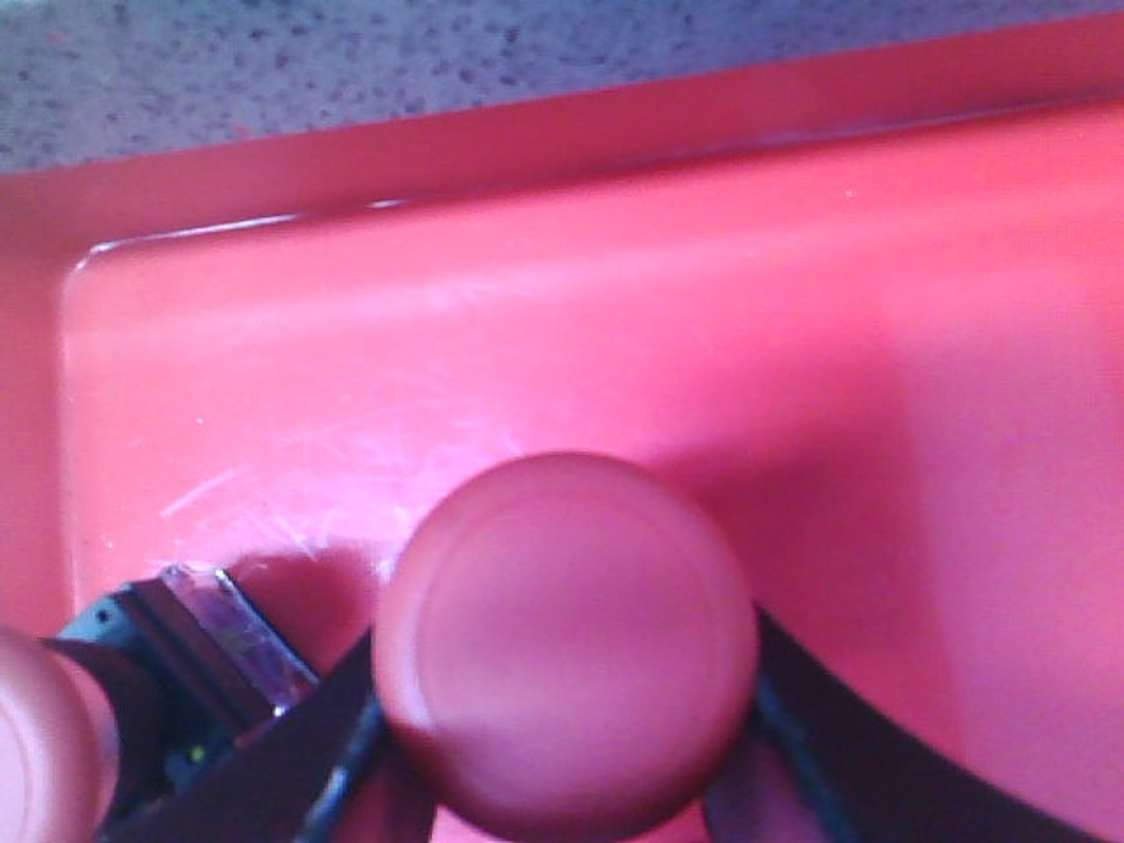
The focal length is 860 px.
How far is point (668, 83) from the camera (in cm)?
14.5
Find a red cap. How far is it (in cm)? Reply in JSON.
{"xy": [568, 631], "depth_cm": 8.0}
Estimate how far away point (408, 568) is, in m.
0.085
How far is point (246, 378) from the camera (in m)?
0.180
